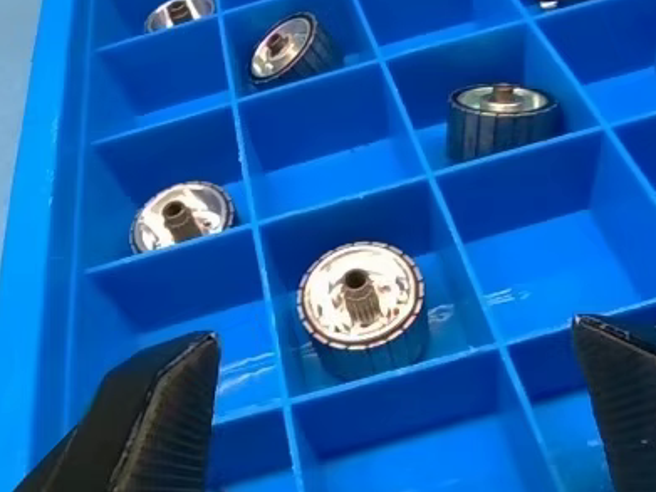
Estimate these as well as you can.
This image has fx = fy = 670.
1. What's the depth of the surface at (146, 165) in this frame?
It's about 24.1 centimeters away.
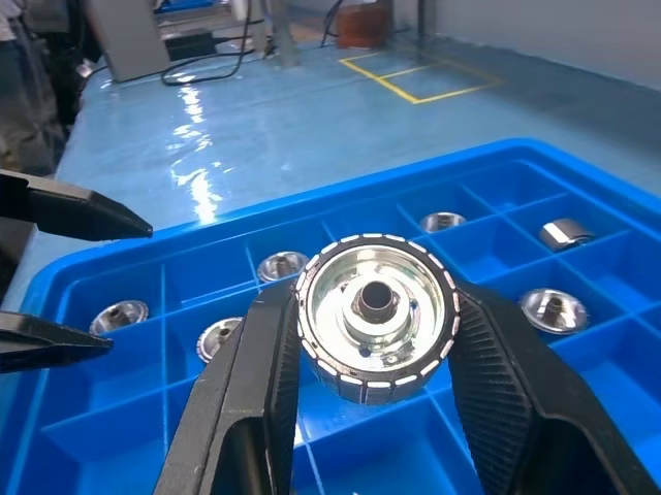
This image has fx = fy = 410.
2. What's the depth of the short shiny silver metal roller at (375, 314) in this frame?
It's about 8.3 centimeters away.
